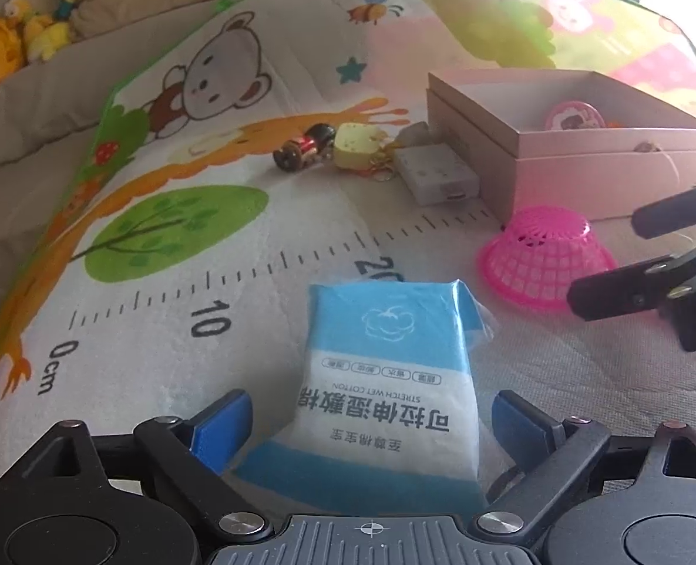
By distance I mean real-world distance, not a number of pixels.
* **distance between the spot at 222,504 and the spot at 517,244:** 19.8 cm
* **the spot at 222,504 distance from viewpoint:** 6.6 cm
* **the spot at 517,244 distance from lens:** 22.0 cm
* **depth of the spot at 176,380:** 20.5 cm
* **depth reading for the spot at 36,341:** 24.6 cm
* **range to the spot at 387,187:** 34.6 cm
